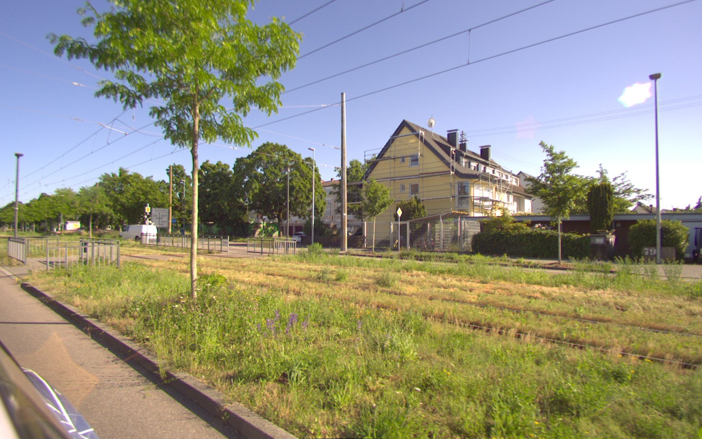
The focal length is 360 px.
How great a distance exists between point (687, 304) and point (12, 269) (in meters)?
18.5

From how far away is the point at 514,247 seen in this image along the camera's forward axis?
21.3 m

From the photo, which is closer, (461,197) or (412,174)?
(461,197)

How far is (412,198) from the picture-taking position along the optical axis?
30.4 meters

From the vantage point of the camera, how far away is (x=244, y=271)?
36.3 ft

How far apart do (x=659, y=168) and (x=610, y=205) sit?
5145 millimetres

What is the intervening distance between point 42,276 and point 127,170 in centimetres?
5228

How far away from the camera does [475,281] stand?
9403 millimetres

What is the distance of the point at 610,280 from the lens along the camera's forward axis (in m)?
8.55

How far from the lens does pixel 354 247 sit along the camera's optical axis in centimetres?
2959

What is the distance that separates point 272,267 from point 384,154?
26.4 meters

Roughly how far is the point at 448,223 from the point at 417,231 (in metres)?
3.56

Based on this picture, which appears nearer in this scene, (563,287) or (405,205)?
(563,287)

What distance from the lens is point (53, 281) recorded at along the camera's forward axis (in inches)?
346

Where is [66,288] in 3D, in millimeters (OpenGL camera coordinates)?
(-5746, -1395, -7502)

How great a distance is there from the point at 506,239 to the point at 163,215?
44395 mm

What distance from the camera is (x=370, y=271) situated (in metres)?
11.2

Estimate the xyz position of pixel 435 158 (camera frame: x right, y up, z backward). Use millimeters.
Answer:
(8127, 5216, -32987)

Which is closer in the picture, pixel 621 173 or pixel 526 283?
pixel 526 283

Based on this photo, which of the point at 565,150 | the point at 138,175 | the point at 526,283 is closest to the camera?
the point at 526,283

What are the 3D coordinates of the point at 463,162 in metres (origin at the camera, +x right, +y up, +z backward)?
(11.41, 5.25, -35.29)

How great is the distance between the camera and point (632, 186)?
107ft

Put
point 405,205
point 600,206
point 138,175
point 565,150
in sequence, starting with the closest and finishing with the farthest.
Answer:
point 565,150, point 600,206, point 405,205, point 138,175
